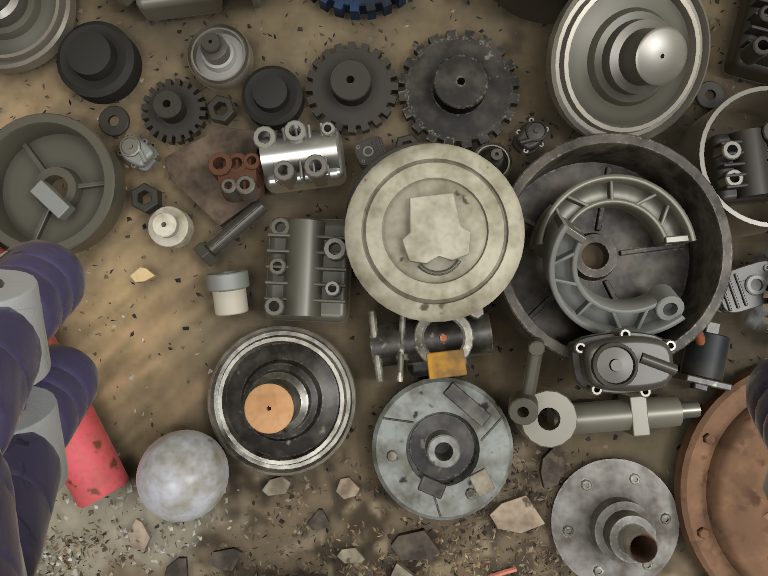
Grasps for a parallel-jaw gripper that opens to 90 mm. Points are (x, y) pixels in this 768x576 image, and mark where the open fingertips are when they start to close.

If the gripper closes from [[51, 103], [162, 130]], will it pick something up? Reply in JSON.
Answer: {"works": false, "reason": "slips"}

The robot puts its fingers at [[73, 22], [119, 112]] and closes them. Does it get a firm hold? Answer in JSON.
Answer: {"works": true}

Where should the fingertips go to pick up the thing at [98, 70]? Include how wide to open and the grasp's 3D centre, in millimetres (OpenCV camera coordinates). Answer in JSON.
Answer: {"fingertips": [[44, 58], [155, 82]], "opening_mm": 88, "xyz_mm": [-216, -166, 478]}

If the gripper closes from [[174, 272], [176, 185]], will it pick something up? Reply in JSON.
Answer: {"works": true}

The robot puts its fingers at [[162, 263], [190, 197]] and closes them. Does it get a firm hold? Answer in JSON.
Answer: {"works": true}

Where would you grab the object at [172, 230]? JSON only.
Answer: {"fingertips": [[158, 260], [186, 197]]}

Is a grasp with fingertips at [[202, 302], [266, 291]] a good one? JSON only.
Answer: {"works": true}

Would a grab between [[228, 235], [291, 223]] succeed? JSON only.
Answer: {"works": false, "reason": "misses"}

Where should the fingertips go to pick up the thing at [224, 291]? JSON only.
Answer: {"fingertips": [[199, 299], [267, 291]]}

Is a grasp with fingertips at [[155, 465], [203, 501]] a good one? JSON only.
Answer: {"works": false, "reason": "too_narrow"}

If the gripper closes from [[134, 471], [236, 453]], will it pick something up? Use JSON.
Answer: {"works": true}

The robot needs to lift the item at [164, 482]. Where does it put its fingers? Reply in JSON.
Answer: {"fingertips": [[154, 423], [220, 521]]}

